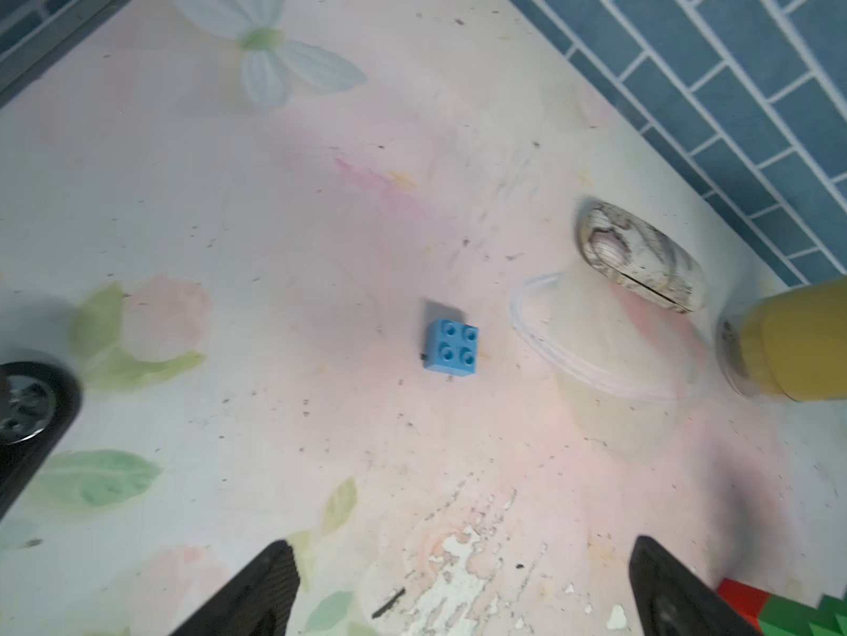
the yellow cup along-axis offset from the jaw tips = 217 millimeters
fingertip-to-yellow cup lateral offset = 337 millimeters right
